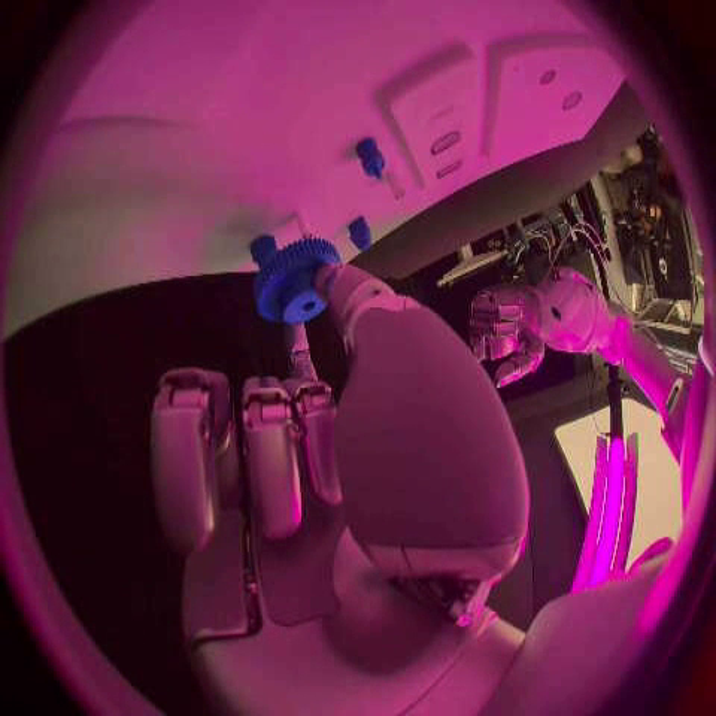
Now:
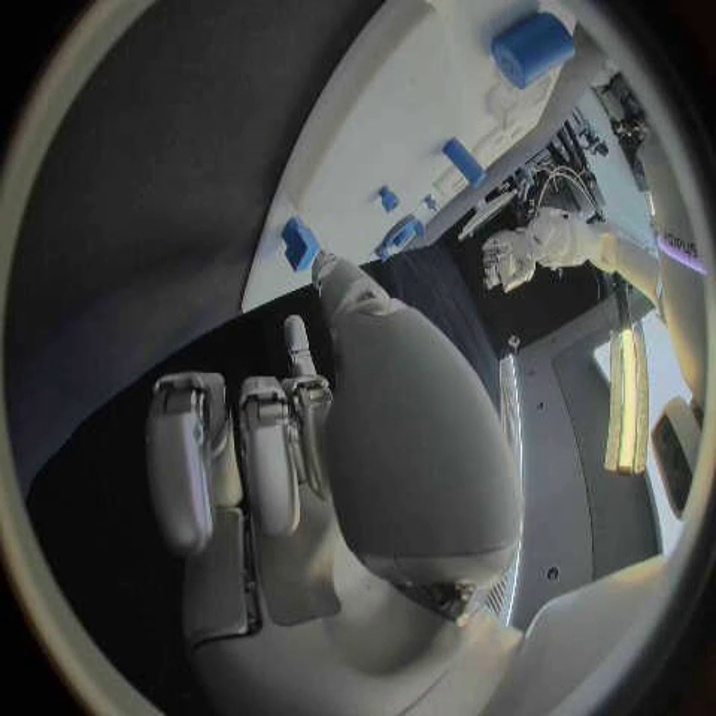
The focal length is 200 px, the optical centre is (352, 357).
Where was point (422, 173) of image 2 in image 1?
out of view
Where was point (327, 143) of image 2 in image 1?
out of view
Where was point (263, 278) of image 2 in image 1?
out of view
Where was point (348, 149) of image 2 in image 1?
out of view
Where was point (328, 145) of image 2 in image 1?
out of view
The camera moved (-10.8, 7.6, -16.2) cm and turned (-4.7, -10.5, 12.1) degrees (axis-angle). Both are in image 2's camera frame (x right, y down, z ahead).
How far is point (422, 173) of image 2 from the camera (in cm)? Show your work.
Match in image 1: out of view, so can't triangulate
Estimated depth ≈ 15.6 cm
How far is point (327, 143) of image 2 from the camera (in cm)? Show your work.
Match in image 1: out of view, so can't triangulate
Estimated depth ≈ 7.4 cm
